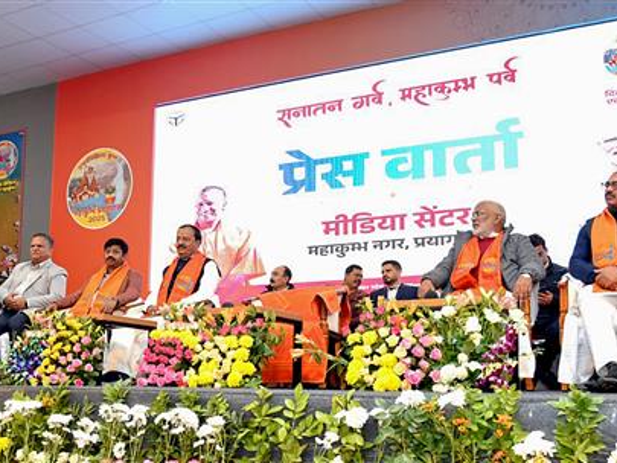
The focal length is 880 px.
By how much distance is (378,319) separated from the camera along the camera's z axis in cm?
354

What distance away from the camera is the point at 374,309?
3579mm

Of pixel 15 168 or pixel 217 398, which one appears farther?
pixel 15 168

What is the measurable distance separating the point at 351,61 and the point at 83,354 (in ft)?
11.8

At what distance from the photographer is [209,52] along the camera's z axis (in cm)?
769

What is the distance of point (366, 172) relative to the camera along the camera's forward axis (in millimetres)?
6534

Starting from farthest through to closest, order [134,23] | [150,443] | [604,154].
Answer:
[134,23] > [604,154] > [150,443]

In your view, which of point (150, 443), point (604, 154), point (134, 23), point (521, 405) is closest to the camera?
point (521, 405)

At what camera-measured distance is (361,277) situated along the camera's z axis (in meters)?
6.33

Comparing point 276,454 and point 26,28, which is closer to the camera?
point 276,454

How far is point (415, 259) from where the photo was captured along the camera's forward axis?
6.23m

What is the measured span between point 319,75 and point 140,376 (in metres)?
3.67

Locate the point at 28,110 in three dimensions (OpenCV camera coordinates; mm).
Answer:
(-2798, -1209, 8705)

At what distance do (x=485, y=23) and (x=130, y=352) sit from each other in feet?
11.3

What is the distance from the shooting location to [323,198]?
6639mm

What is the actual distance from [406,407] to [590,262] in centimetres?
239

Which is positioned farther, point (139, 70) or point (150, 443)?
point (139, 70)

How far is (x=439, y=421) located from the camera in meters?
2.32

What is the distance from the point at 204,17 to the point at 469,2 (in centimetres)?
213

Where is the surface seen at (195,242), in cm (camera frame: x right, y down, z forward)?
(-73, 7, 567)

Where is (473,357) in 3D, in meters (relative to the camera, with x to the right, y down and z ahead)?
(0.61, 0.47, 3.32)

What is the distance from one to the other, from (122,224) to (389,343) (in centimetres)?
494

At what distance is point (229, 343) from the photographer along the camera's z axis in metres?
3.62
